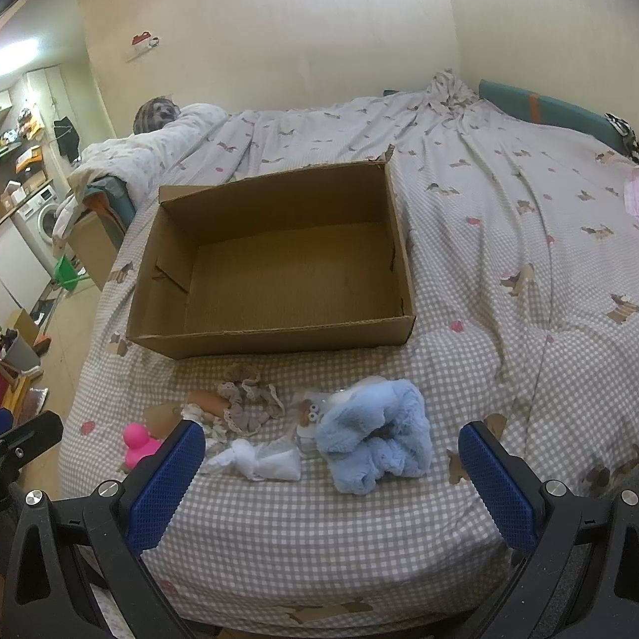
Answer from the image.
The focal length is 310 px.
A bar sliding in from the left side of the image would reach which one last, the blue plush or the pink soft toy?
the blue plush
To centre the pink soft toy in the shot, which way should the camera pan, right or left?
left
